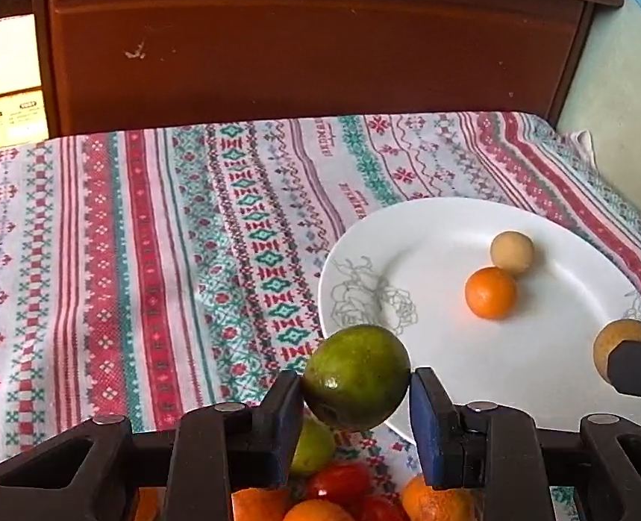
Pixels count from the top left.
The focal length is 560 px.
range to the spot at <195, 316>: 28.4 cm
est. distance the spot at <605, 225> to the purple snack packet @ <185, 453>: Purple snack packet not visible
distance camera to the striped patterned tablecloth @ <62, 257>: 30.5 cm
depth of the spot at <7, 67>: 44.4 cm
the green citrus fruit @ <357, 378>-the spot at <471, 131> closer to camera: The green citrus fruit @ <357, 378>
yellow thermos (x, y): Yellow thermos not visible
